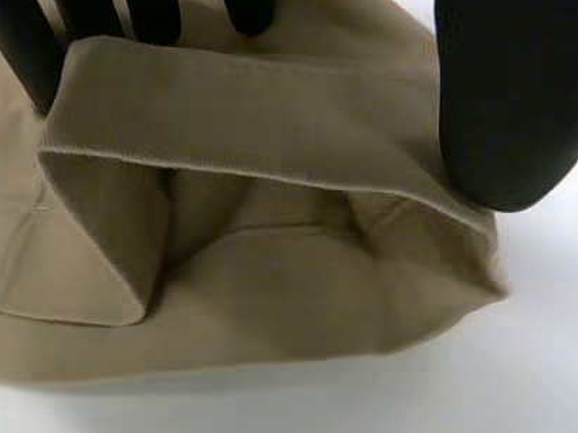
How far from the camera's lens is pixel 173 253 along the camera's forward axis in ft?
0.592

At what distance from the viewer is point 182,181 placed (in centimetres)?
18.4

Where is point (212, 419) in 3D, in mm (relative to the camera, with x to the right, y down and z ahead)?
(-24, 62, 173)

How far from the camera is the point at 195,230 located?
0.184 meters

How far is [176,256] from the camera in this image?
0.181 metres

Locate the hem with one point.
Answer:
[249, 112]

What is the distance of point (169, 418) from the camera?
174 millimetres

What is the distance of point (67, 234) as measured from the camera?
0.187 m

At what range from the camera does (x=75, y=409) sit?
0.174m

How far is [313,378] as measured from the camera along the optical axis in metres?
0.173
